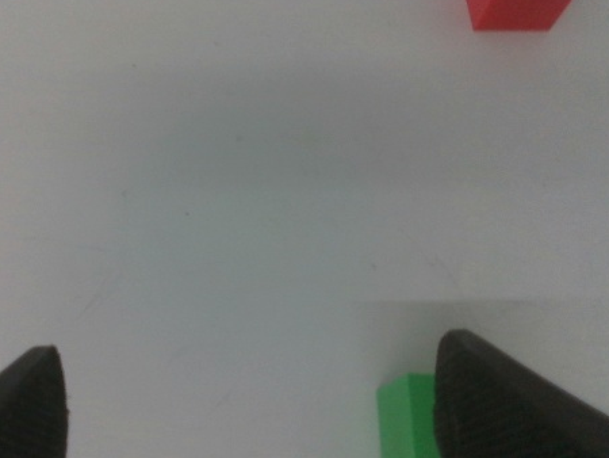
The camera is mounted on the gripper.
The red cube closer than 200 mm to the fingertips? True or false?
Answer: False.
